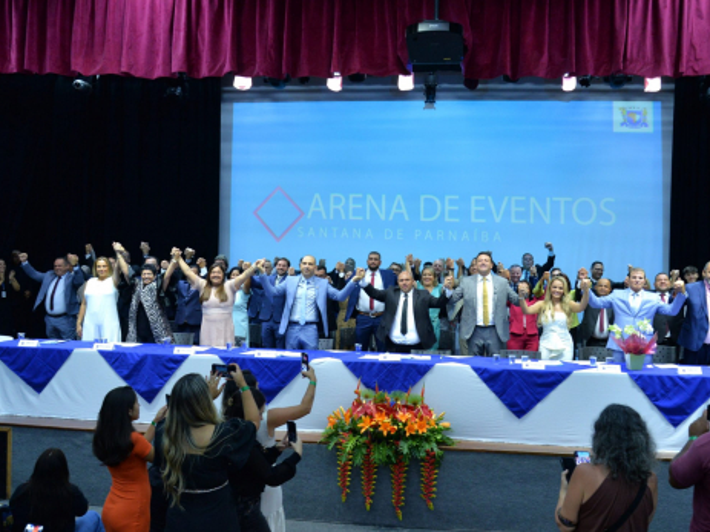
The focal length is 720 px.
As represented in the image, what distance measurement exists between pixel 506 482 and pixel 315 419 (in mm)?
1235

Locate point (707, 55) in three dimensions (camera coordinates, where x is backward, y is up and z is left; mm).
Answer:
(-5876, 1758, -2949)

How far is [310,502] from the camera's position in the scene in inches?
164

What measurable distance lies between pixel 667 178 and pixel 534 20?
126 inches

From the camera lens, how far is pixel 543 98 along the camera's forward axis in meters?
8.57

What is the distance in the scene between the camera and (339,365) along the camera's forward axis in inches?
178

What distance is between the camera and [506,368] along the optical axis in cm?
432

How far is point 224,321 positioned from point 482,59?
3.17 metres

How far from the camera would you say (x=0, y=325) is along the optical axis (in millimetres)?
8656

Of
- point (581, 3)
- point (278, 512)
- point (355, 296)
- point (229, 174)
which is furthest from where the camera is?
point (229, 174)

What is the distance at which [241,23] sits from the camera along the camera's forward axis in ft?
21.8

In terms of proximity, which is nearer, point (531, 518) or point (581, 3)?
point (531, 518)

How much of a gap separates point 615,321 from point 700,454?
3.70m

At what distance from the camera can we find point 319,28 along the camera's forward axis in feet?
21.3

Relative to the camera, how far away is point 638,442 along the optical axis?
6.26ft

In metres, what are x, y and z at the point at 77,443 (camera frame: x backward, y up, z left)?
(-4.61, -1.12, 1.74)

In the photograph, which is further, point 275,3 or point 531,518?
point 275,3

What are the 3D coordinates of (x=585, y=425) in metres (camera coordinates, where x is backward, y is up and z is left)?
(-4.22, -0.95, -1.37)

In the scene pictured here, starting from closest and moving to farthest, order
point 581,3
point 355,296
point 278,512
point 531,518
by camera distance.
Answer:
point 278,512, point 531,518, point 581,3, point 355,296

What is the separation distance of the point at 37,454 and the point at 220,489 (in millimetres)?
2875

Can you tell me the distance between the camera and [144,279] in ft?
20.8

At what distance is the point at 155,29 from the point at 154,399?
144 inches

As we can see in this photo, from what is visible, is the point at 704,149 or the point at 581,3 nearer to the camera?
the point at 581,3
